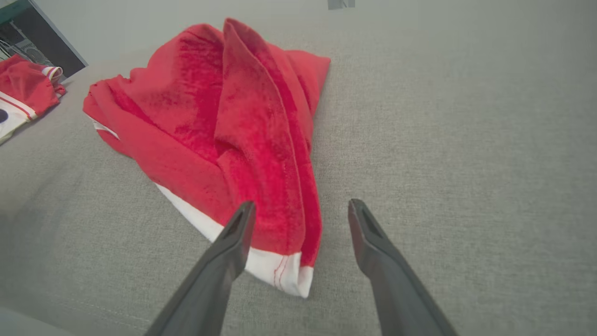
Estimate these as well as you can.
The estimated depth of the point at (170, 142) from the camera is 17 cm.
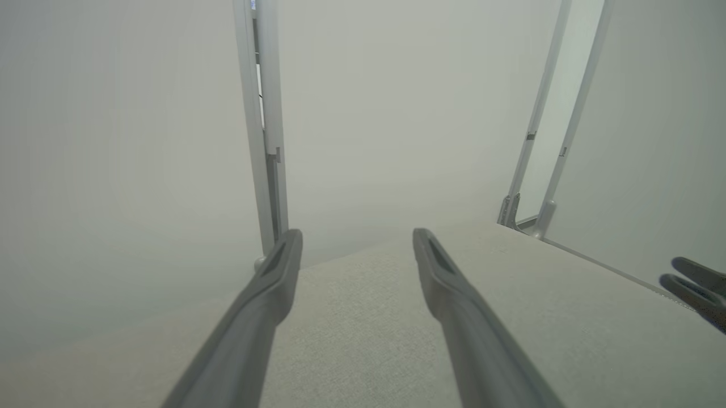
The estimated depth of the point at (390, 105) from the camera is 72 cm.
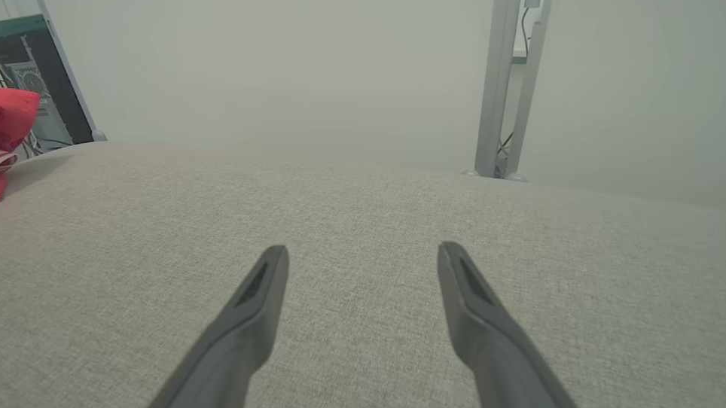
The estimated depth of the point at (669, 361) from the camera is 16 cm.
